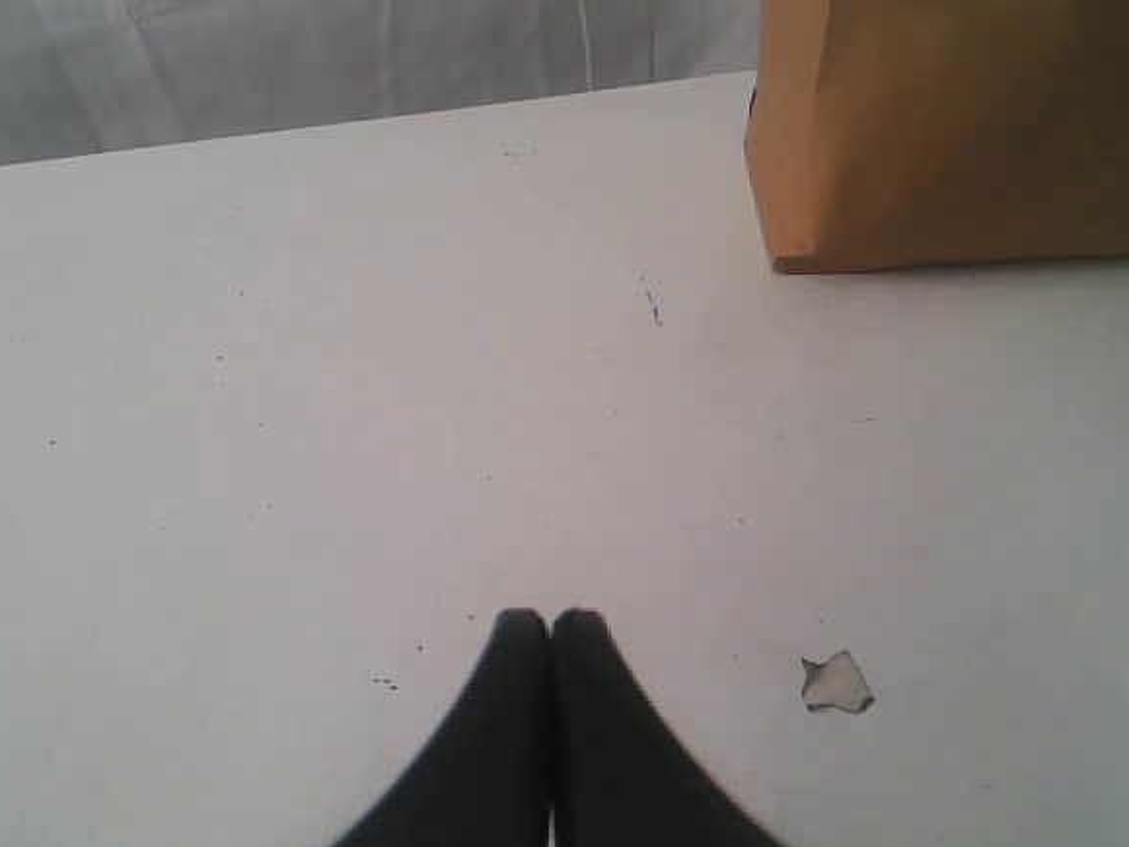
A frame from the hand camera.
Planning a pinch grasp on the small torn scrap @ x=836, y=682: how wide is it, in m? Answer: 0.019m.
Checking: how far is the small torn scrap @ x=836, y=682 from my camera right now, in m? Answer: 0.296m.
